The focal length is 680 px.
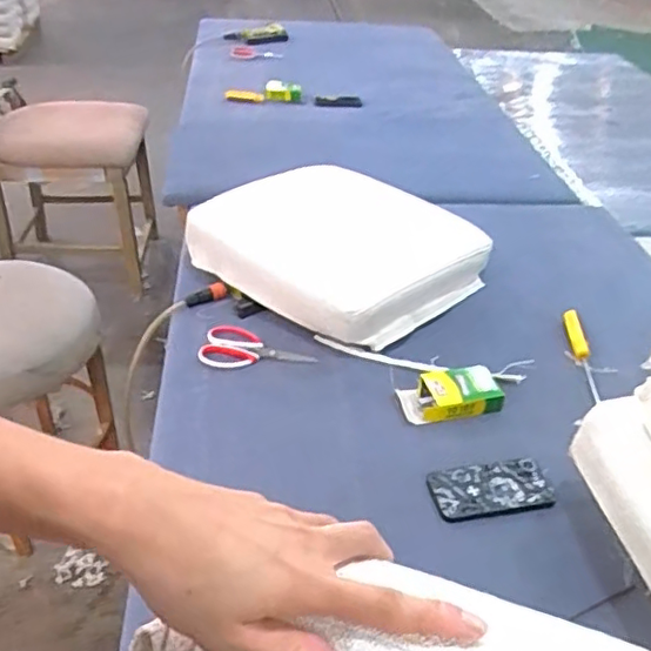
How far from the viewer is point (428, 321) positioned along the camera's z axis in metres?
1.213

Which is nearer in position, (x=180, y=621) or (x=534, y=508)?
(x=180, y=621)

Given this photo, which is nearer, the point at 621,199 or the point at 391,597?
the point at 391,597

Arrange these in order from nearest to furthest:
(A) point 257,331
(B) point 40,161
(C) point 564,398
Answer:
(C) point 564,398 → (A) point 257,331 → (B) point 40,161

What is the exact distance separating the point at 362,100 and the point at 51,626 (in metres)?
1.751

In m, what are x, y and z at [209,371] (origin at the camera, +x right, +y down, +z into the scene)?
(-0.190, 0.076, 1.109)

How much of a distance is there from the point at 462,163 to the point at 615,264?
653 mm

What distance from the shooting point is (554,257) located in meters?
1.498

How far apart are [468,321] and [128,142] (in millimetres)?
1764

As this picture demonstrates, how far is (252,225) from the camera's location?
1438 millimetres

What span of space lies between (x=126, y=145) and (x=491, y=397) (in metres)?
1.949

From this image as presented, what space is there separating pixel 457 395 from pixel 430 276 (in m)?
0.268

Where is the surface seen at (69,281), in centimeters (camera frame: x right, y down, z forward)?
(-59.4, -10.2, 157.1)

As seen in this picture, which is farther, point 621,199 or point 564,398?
point 621,199

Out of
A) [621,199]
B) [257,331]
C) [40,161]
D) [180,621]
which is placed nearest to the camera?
[180,621]

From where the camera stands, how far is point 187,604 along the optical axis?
0.315 m

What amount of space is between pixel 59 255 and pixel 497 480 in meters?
2.130

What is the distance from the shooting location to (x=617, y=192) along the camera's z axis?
2.063 metres

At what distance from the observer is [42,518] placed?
304mm

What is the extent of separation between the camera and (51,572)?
5.250 feet

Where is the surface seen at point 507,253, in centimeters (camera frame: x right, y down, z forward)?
(40.4, -16.1, 150.5)

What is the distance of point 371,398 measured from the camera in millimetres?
1064

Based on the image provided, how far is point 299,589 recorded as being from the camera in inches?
13.02
